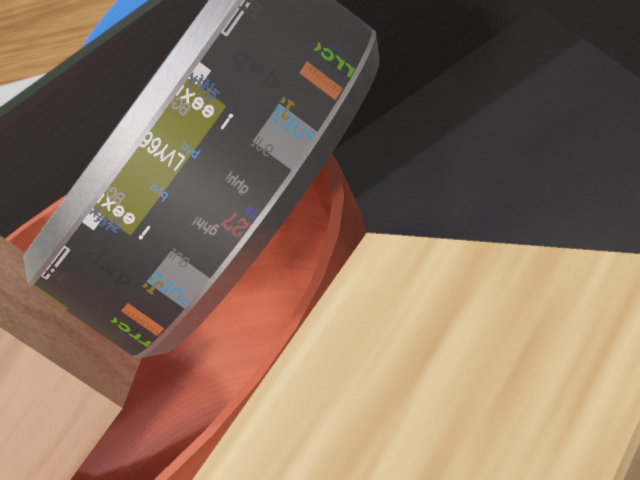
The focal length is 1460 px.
the can located at <204, 168> or the point at <466, 110> farther away ... The point at <466, 110>
estimated depth of the point at <267, 347> ... 375 millimeters
camera-to-point at <306, 131> distance ... 269 millimeters
closer: the point at <565, 238> or the point at <540, 270> ... The point at <540, 270>
estimated 3D distance, the point at <632, 198> to the point at <540, 270> ... 153 millimeters
